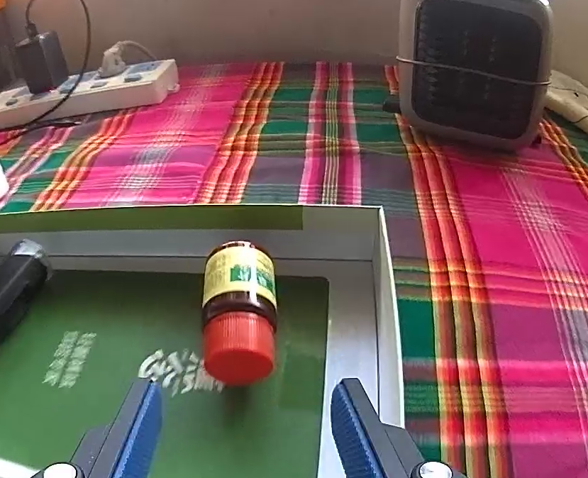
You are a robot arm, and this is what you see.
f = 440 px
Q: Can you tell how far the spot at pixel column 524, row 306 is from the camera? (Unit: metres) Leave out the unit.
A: 0.202
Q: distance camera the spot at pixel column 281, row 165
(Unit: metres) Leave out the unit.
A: 0.306
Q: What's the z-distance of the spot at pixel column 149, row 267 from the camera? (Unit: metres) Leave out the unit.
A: 0.225
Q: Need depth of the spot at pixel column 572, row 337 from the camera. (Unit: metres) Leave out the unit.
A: 0.185
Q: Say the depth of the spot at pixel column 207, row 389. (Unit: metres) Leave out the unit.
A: 0.171
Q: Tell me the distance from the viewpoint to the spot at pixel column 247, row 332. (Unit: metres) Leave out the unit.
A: 0.160
